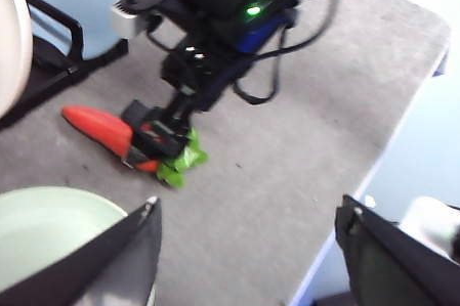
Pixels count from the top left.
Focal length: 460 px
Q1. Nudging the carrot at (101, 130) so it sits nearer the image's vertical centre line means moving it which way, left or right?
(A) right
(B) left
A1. (A)

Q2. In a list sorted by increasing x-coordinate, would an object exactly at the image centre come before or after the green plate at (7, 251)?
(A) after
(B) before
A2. (A)

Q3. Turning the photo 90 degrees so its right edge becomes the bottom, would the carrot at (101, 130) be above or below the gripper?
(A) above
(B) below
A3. (A)

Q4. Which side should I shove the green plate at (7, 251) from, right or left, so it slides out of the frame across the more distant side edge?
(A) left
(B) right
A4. (A)

